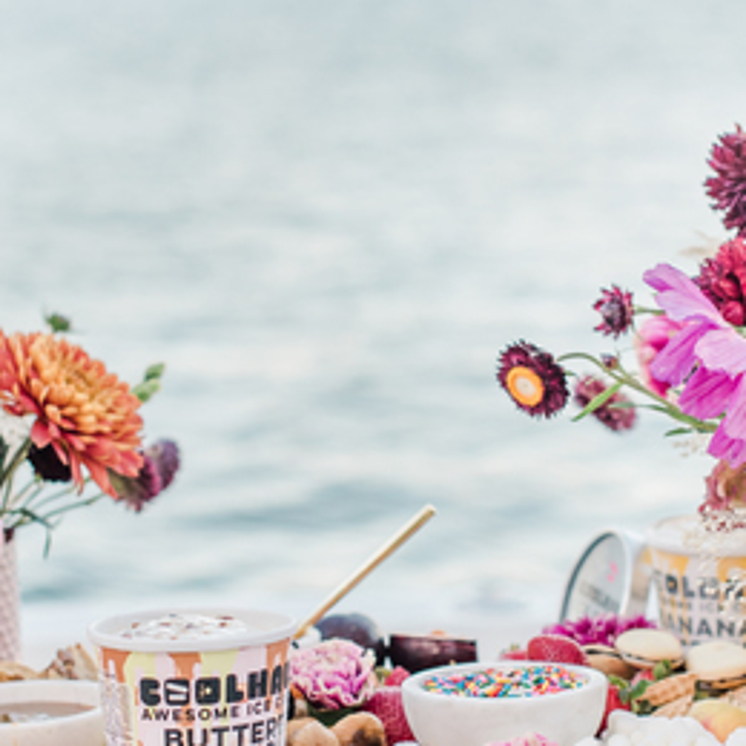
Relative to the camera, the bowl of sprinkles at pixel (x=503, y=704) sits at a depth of 135 centimeters.
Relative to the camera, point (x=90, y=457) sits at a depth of 147 centimeters.
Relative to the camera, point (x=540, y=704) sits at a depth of 136 centimeters.
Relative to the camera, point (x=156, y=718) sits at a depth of 128 centimeters.
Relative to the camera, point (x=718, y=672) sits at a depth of 148 centimeters.
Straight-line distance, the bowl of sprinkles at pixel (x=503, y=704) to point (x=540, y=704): 2 centimeters.
